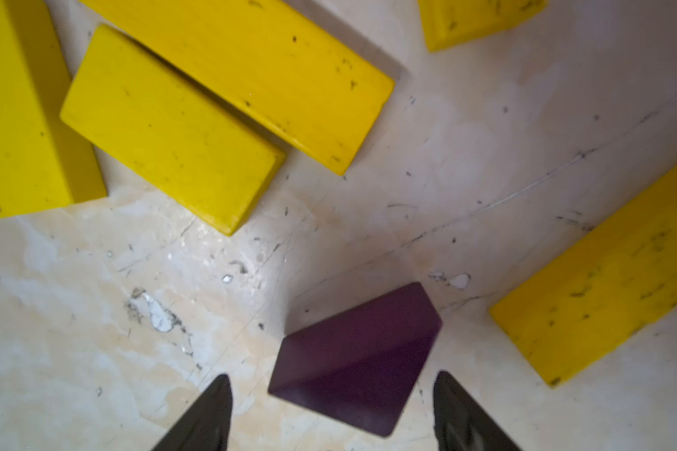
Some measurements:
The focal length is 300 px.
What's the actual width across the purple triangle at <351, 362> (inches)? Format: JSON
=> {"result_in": 1.6}
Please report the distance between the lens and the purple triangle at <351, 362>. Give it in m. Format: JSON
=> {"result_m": 0.091}
